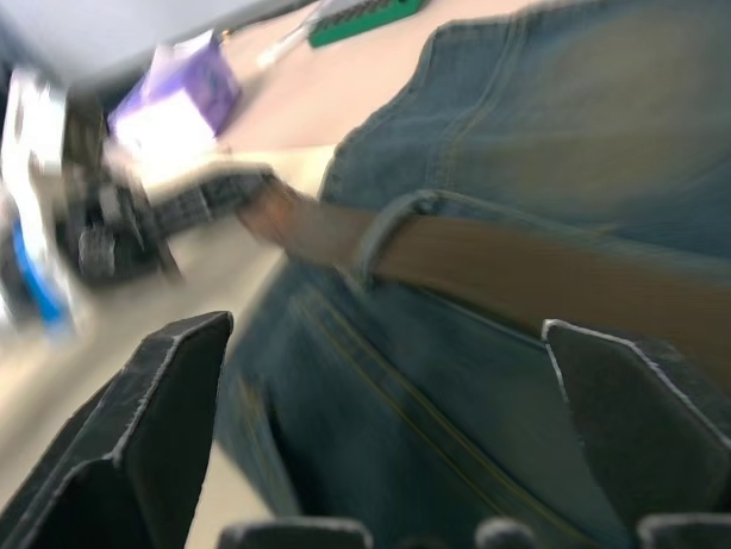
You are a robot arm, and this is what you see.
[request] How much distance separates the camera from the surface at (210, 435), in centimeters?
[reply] 8.4 cm from the camera.
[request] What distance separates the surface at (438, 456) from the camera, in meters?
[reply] It's roughly 0.141 m from the lens.
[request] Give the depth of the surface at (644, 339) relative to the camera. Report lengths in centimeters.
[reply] Approximately 7.7 cm.
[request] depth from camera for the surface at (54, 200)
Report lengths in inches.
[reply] The depth is 8.5 in.
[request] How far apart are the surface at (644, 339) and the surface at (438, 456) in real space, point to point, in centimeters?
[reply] Looks like 8.1 cm.
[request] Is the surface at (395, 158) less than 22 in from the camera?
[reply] Yes
